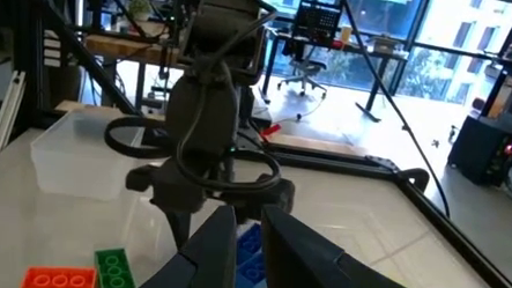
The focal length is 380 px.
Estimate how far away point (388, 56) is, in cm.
413.4
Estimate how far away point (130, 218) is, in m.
0.502
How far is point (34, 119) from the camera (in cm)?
69.0
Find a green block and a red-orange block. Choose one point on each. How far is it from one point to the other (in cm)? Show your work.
Green block: pixel (112, 264), depth: about 38.2 cm
Red-orange block: pixel (53, 285), depth: about 34.7 cm
Offset across the image: about 4.6 cm
Depth offset = 38.2 - 34.7 = 3.5 cm
Distance = sqrt(offset across the image^2 + depth offset^2) = sqrt(4.6^2 + 3.5^2) = 5.8 cm
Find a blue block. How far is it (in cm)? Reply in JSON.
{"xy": [251, 283], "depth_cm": 39.9}
